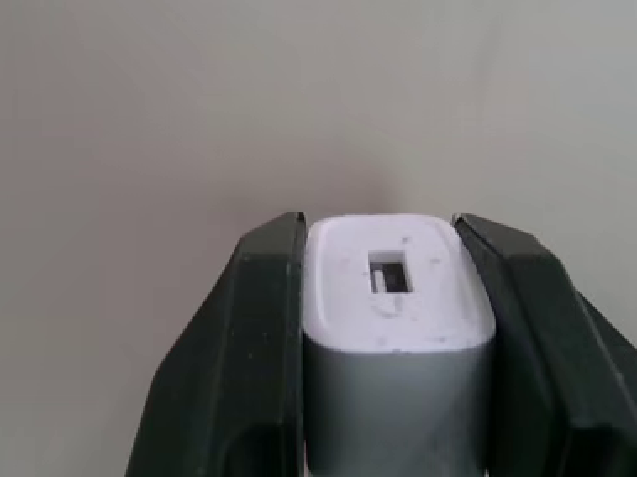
how far away is the white charger at pixel <394, 361> from point <451, 261>
In inches, please. Digits only. Answer: 0.7
How far does the camera sit from the white charger at pixel <394, 361>? In inches, please. Digits only. Answer: 2.8
Give the depth of point <392, 296> relative to the camera. In inches, please. Digits only. Answer: 3.1
If I'm looking through this camera, how far away is point <476, 222>? In inches, please. Digits only. Answer: 3.6
